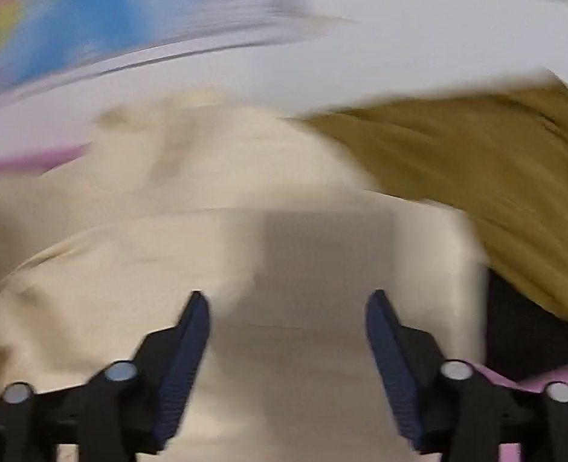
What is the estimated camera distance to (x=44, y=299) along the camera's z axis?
0.253 m

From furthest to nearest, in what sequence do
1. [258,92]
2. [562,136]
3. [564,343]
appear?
[258,92] > [562,136] > [564,343]

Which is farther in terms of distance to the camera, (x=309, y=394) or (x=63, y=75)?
(x=63, y=75)

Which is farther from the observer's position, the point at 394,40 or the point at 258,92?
the point at 258,92

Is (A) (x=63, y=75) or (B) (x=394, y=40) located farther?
(A) (x=63, y=75)

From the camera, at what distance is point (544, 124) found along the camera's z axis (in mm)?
260

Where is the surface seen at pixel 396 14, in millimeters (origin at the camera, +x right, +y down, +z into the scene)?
(99, -188, 276)

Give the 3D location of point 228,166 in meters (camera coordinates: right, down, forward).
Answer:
(-0.038, -0.044, 0.252)

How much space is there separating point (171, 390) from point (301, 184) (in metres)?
0.173

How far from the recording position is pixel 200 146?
261 millimetres

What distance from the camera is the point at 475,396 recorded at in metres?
0.068

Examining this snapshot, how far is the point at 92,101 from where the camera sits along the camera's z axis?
0.402 m

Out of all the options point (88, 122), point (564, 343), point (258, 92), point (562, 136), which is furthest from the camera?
point (88, 122)

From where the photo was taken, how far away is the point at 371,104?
333 mm

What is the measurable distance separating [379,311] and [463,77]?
0.960 feet

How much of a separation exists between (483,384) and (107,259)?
0.274 m

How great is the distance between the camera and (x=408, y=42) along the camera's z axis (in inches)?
11.51

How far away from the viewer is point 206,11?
30.5cm

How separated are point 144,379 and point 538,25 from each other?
0.381 metres

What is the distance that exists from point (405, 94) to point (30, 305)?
386mm

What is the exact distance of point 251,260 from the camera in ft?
0.747

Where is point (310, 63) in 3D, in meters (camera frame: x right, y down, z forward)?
(0.025, -0.158, 0.329)

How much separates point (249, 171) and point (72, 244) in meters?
0.172
